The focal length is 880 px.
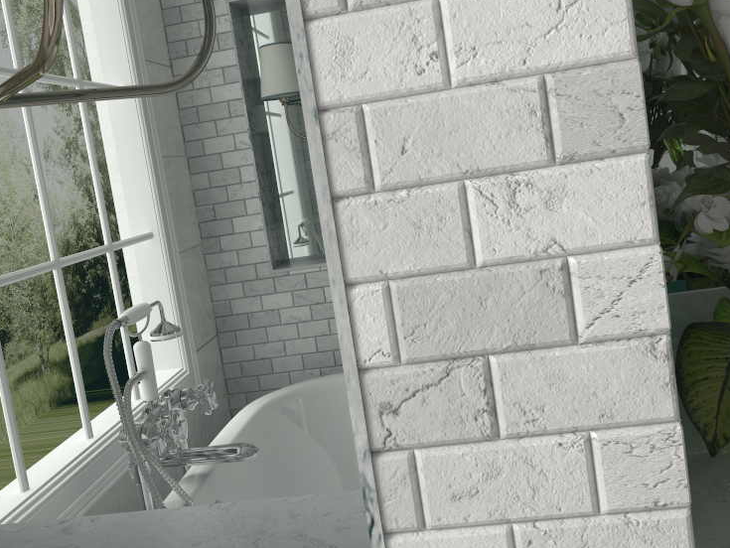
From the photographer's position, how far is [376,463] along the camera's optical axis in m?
0.69

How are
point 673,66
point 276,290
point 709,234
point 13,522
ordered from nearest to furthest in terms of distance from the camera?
point 276,290 → point 13,522 → point 709,234 → point 673,66

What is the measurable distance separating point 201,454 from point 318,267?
0.23 m

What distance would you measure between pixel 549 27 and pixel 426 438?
0.32m

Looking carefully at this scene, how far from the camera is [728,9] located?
779 millimetres

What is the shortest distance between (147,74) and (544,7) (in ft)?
1.32

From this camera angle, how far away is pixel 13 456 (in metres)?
0.92

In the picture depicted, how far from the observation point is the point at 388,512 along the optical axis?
69cm

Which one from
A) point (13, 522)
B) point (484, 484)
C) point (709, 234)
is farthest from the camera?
point (709, 234)

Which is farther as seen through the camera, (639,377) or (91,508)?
(91,508)

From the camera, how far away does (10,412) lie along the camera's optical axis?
0.91 m

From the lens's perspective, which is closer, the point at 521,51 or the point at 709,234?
the point at 521,51

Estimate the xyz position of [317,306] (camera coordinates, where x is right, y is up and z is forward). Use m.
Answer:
(-0.05, -0.03, 0.86)

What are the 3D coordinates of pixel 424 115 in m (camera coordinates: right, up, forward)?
(0.04, 0.12, 0.65)

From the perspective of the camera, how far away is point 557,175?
0.64 m

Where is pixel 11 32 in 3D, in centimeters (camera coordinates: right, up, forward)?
(-35, 24, 85)

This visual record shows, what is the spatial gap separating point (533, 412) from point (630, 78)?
25cm

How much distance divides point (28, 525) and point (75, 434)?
0.39ft

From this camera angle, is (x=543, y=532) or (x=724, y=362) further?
(x=724, y=362)

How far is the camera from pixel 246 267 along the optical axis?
2.84 feet

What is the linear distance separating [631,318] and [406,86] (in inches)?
9.3

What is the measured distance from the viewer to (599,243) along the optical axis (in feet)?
2.12

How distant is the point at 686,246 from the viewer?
119cm
